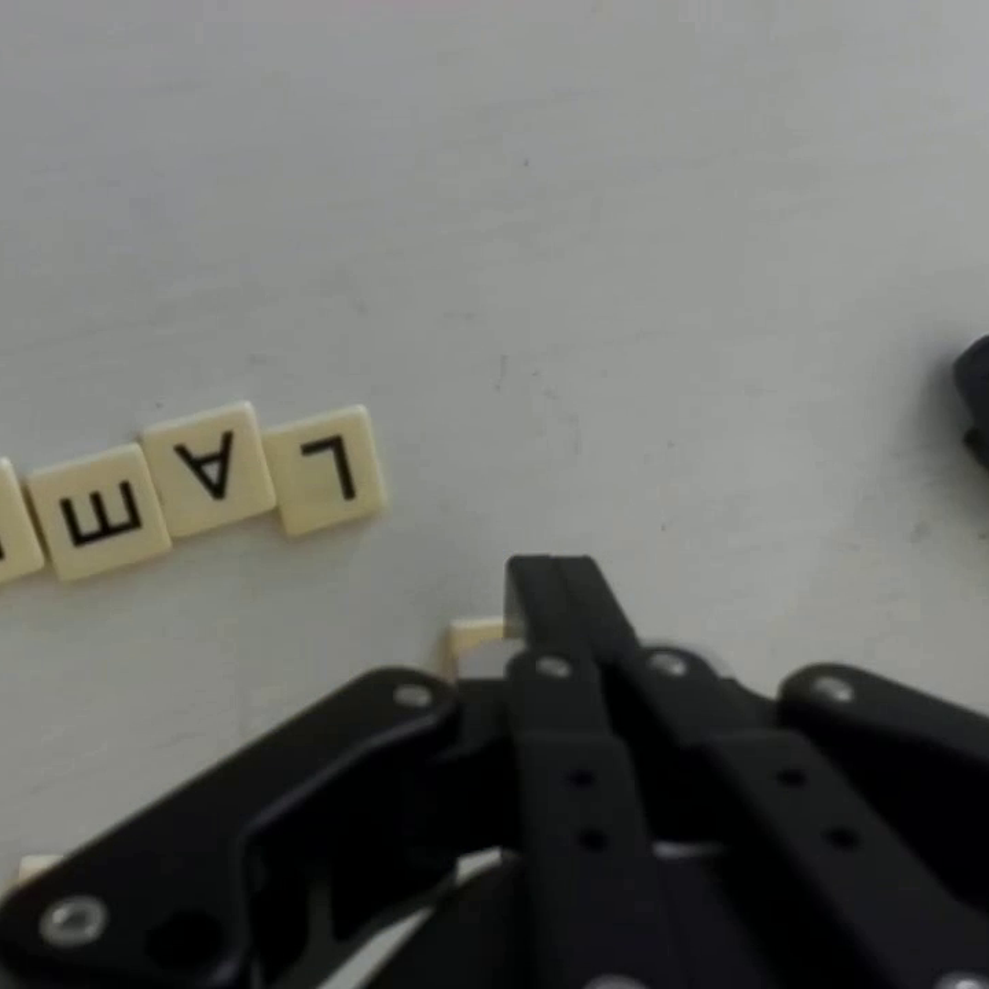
What gripper opening do I need for the pale tile @ column 324, row 469?
Answer: 0.019 m
Give the depth of the pale tile @ column 324, row 469 relative to the camera.
Answer: 0.173 m
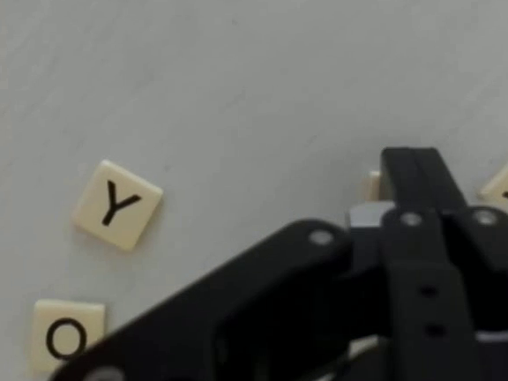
What gripper opening do I need for the tile @ column 120, row 201?
Answer: 0.019 m
Give the depth of the tile @ column 120, row 201 relative to the camera.
Answer: 0.172 m
